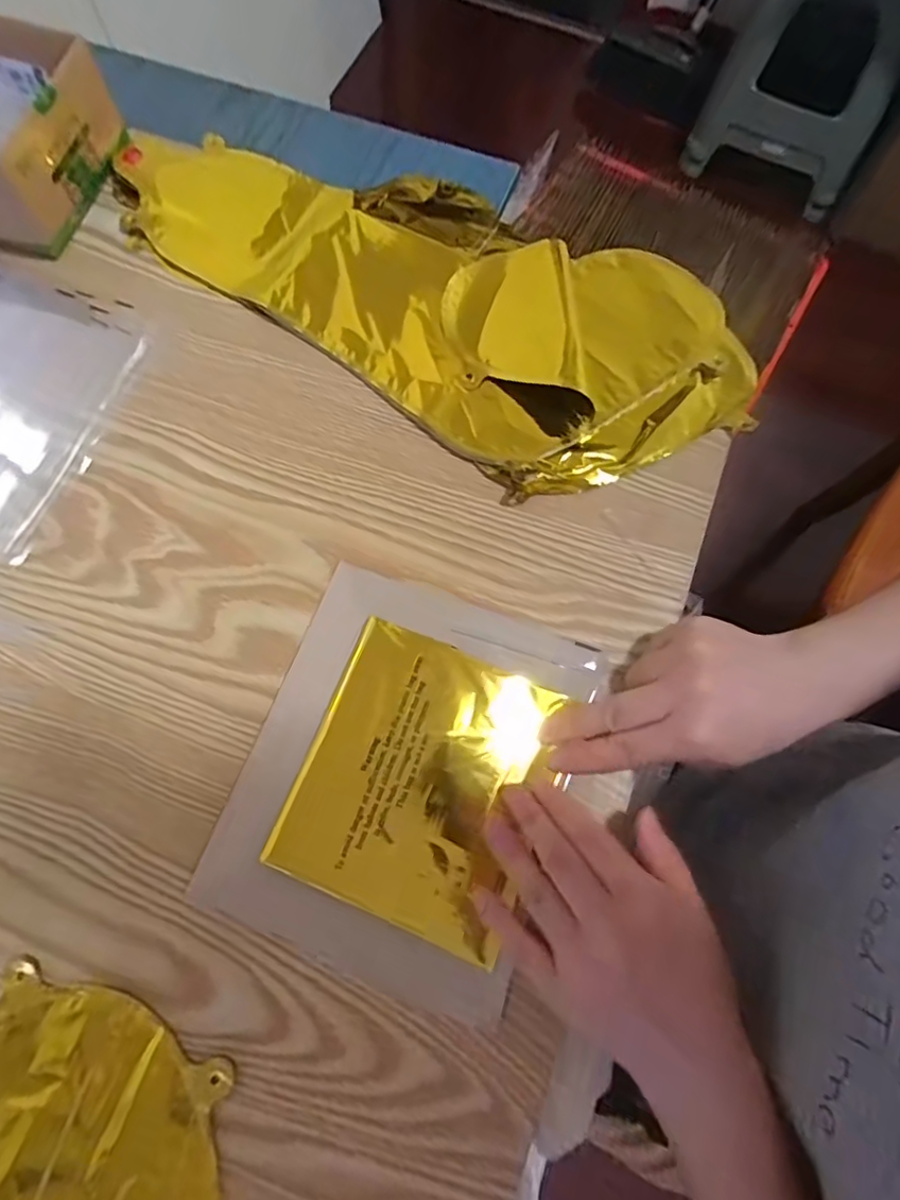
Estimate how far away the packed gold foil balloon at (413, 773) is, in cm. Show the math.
Edge pixels: (486, 663), (376, 919)
Actual size ~ 14.7 cm
Size in the image = sqrt((486 - 376)**2 + (919 - 663)**2) = 279 px
Focal length ~ 630 px
Depth = focal length * actual size / size in the image = 630 * 14.7 / 279 = 33.2 cm
